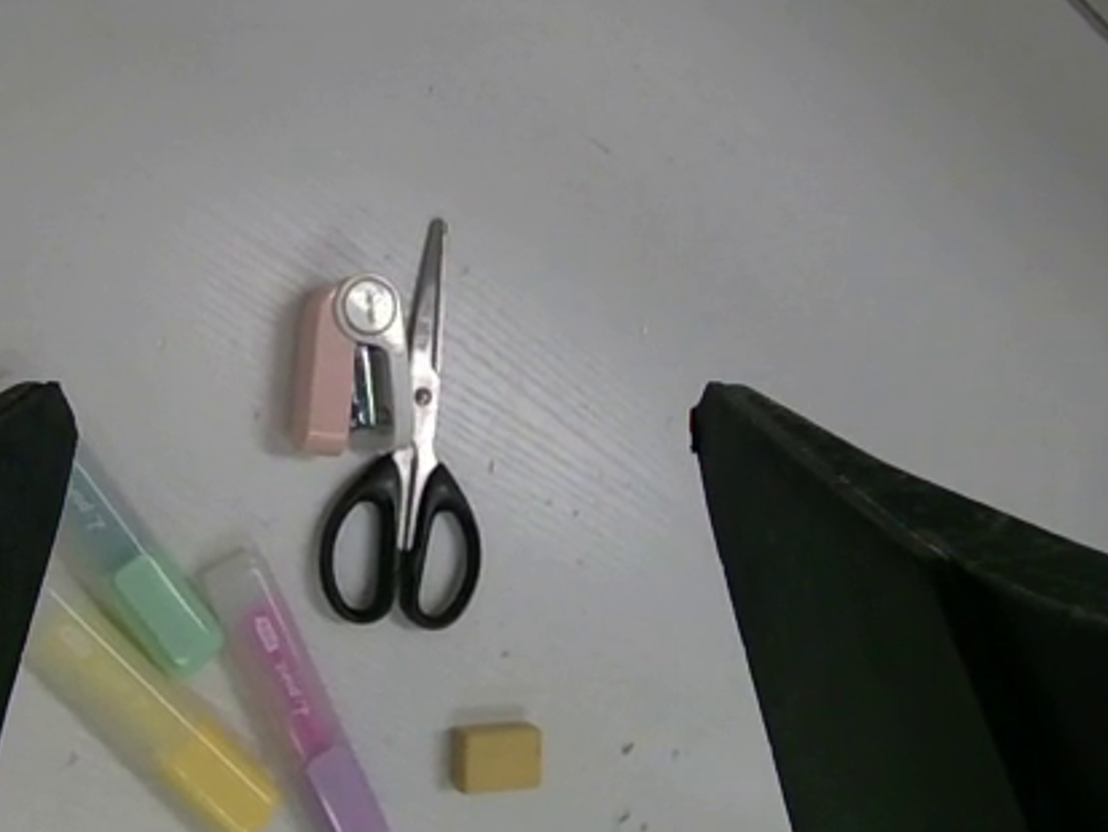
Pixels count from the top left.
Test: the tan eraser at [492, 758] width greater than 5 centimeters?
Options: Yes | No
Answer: No
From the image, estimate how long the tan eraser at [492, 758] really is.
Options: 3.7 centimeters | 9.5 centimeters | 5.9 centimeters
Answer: 3.7 centimeters
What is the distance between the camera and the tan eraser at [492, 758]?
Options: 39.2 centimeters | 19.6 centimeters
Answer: 39.2 centimeters
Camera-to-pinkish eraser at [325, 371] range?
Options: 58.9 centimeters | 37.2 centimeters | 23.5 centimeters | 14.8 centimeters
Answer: 37.2 centimeters
